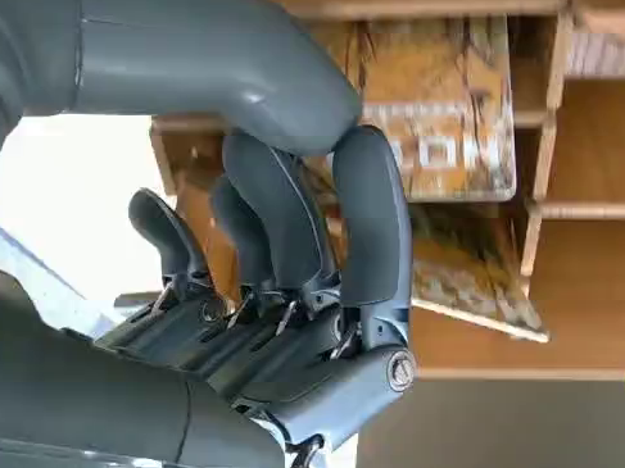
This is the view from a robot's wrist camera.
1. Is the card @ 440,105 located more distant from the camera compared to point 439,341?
nope
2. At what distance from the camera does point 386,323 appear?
~13.0 cm
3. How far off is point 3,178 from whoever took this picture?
~35.0 cm
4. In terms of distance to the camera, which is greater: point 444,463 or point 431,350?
point 444,463
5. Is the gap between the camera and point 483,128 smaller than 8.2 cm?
nope
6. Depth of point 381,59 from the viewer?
~15.0 cm
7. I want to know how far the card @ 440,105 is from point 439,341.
~8.4 cm
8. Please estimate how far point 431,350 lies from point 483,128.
~8.1 cm
